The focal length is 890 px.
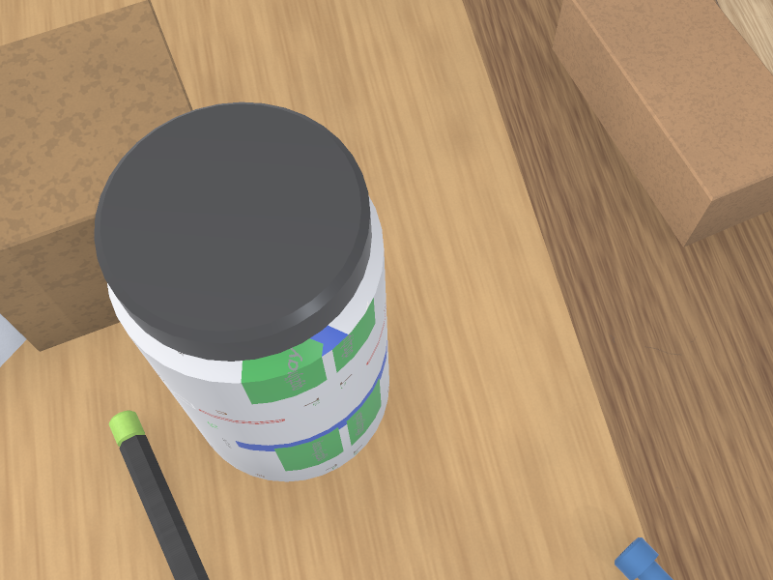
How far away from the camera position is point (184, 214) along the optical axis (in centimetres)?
20.1

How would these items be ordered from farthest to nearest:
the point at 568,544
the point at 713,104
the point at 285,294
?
the point at 713,104 → the point at 568,544 → the point at 285,294

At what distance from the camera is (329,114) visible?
0.366m

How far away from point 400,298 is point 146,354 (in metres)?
0.135

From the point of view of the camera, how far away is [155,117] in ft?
0.921

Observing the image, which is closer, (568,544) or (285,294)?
(285,294)

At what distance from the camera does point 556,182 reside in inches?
13.86

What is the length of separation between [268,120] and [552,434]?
0.514 feet

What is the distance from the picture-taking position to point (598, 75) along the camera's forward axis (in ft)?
1.146

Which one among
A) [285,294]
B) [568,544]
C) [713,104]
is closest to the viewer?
[285,294]

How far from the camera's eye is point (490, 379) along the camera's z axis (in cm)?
31.6

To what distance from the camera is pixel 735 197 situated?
314 millimetres

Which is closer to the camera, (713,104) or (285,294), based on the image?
(285,294)

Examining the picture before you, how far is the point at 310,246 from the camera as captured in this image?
7.77 inches

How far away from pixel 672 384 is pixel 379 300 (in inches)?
5.58

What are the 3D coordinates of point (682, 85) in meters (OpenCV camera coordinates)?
(0.109, -0.075, 0.327)

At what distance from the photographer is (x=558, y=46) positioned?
1.224ft

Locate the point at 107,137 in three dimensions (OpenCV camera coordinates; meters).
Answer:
(-0.087, -0.047, 0.278)

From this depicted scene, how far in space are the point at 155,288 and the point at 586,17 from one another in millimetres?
221

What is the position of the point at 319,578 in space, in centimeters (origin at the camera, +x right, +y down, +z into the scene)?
(-2.2, 9.3, 28.9)

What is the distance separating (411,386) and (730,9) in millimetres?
1161

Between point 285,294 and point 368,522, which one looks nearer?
point 285,294

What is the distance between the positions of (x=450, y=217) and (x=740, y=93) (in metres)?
0.115
